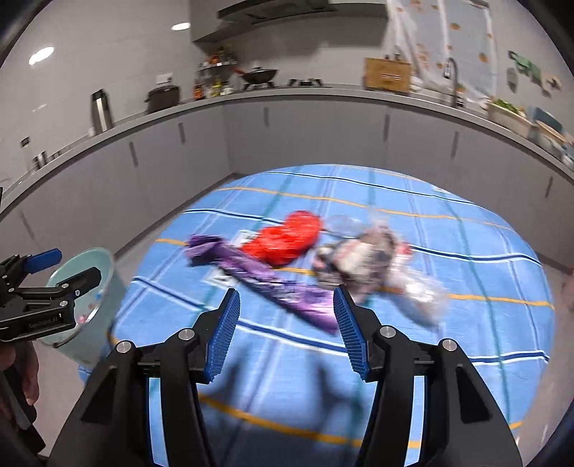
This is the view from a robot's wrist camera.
A gripper closing on the red wrapper near (287, 239) needs an opening of about 44 millimetres.
The estimated length of the red wrapper near (287, 239) is 90 millimetres.
The Euclidean distance from the blue checked tablecloth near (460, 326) to the red wrapper near (287, 239) measures 216 millimetres.
The straight-line distance between the purple wrapper near (266, 280) and the grey kitchen counter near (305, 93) is 1373 millimetres.
The camera sees the purple wrapper near (266, 280) at a depth of 208 millimetres.
